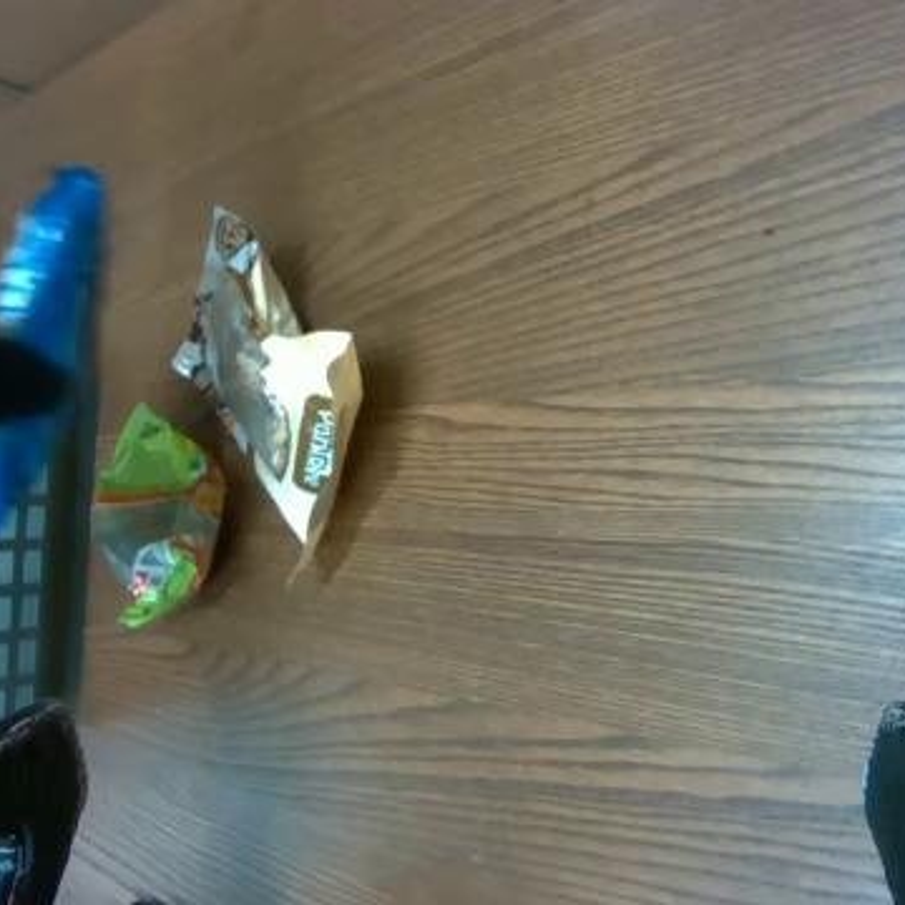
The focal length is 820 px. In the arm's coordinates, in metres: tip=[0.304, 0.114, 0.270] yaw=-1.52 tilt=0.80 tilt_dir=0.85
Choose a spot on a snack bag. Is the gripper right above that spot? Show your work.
Snack bag: at (280, 373)
Going straight down, the gripper lands at: (898, 594)
Offset right in the image ≈ -0.318 m
Offset up in the image ≈ 0.115 m
Image right, in the arm's axes = (cos(yaw), sin(yaw)) = (cos(-1.52), sin(-1.52)) = (0.051, -0.999)
Image up, in the arm's axes = (-sin(yaw), cos(yaw)) = (0.999, 0.051)
Move = offset right × image right + offset up × image up = -0.318 × (0.051, -0.999) + 0.115 × (0.999, 0.051) = (0.099, 0.324) m
New position = tip + move = (0.304, 0.114) + (0.099, 0.324) = (0.403, 0.438) m
Length of the move = √(0.099² + 0.324²) = 0.339 m
Lined up (within 0.02 m)? 0.339 ≥ 0.02, so no
